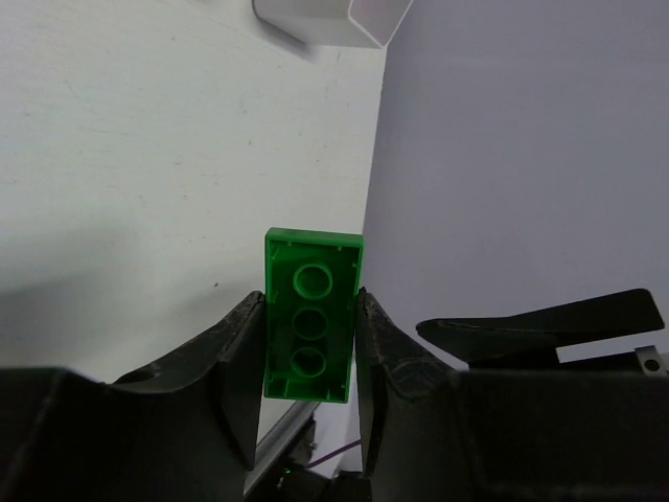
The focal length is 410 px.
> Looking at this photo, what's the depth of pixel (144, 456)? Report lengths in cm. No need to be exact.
About 5 cm
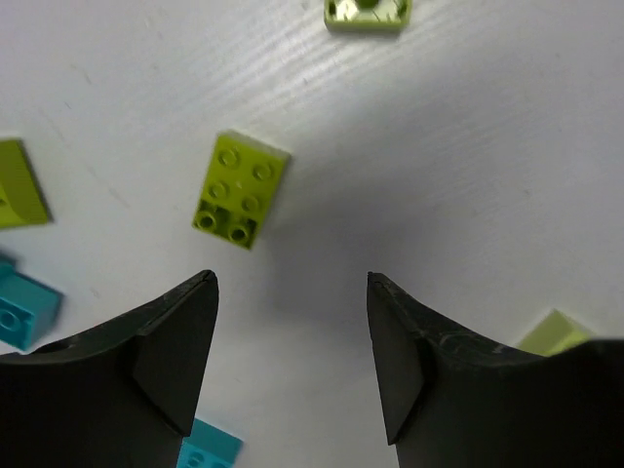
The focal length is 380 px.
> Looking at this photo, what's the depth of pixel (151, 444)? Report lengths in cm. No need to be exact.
About 9 cm
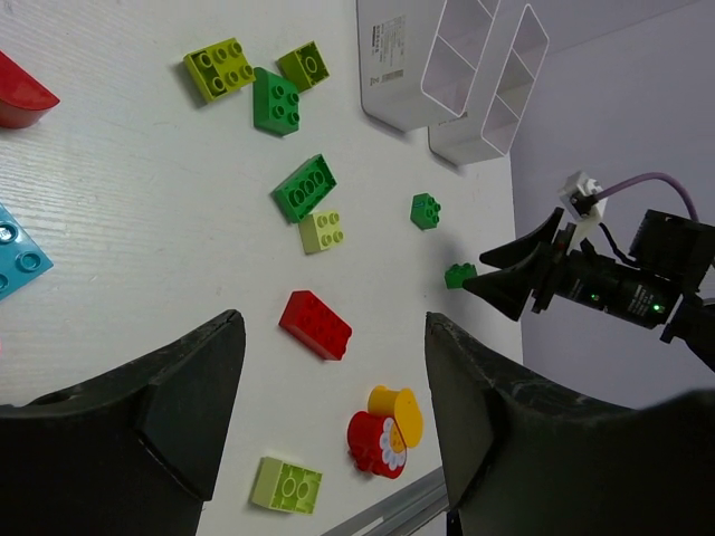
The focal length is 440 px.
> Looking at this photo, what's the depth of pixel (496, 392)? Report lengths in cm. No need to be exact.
About 8 cm
